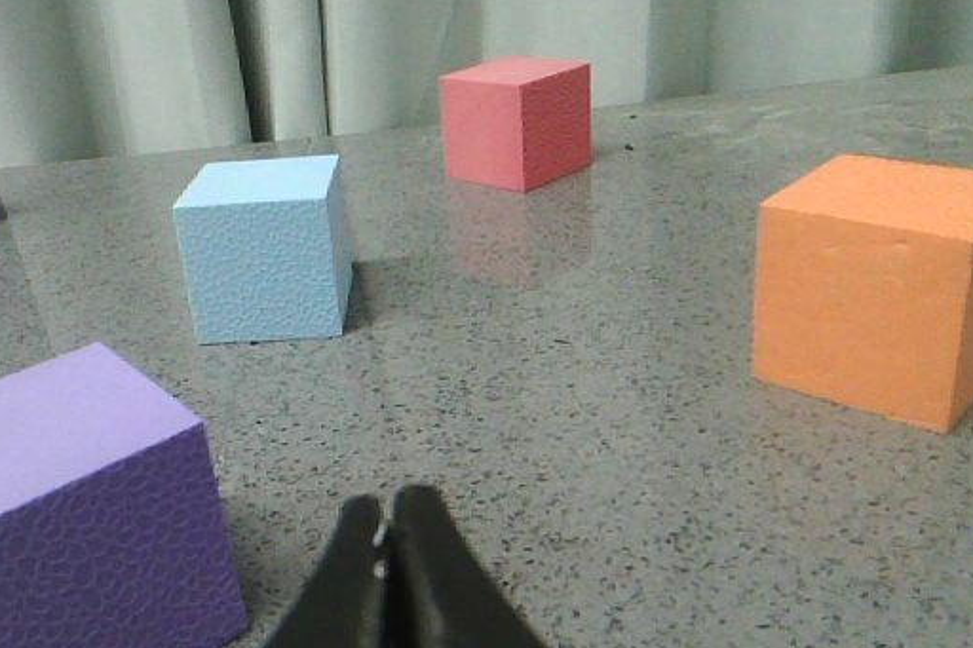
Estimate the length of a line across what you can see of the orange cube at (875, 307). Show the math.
True size ≈ 8.4 cm
Opposite edges: (874, 414), (878, 159)
Apparent size = √((878 - 874)² + (414 - 159)²) = 255 px
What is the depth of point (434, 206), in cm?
51.4
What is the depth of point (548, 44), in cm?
68.9
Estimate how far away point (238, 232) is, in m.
0.36
